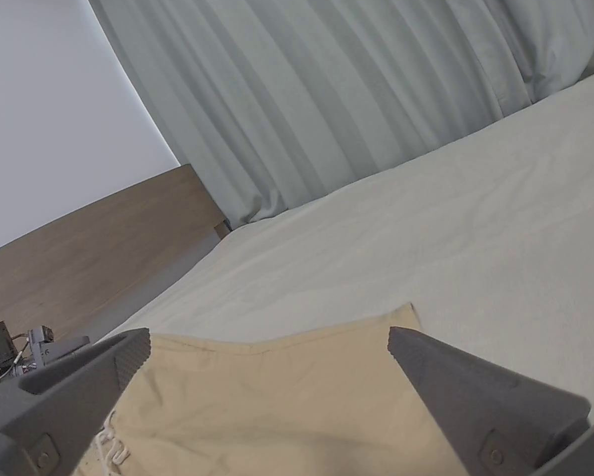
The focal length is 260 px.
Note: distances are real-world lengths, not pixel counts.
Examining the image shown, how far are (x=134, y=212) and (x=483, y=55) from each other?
59.12 inches

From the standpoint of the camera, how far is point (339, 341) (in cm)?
31.6

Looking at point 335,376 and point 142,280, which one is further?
point 142,280

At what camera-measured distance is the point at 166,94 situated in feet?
3.75

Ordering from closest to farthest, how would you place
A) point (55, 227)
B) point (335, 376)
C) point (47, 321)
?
point (335, 376) < point (47, 321) < point (55, 227)

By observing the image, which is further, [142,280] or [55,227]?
[142,280]

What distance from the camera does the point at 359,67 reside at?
0.82 meters

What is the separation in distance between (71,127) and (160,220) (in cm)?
66.2

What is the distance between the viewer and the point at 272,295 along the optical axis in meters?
0.52

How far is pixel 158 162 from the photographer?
4.179ft

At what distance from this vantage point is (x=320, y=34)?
788 mm

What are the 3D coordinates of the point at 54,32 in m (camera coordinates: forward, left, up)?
(0.794, 1.394, 1.151)

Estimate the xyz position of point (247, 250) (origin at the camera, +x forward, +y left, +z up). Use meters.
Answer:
(0.923, 0.179, -0.047)

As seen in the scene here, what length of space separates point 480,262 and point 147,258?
1152 millimetres

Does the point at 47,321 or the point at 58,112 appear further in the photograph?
the point at 58,112

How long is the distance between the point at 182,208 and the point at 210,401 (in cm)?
111.5

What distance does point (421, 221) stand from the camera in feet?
1.53

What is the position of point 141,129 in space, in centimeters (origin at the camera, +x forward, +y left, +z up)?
(122.2, 88.4, 60.4)

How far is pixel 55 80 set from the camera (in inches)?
32.45

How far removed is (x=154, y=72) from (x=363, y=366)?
156.4 centimetres

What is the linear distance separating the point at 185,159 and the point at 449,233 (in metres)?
1.36

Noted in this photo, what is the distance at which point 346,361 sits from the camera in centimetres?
28.1

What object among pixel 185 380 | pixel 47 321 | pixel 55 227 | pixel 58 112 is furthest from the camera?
pixel 58 112
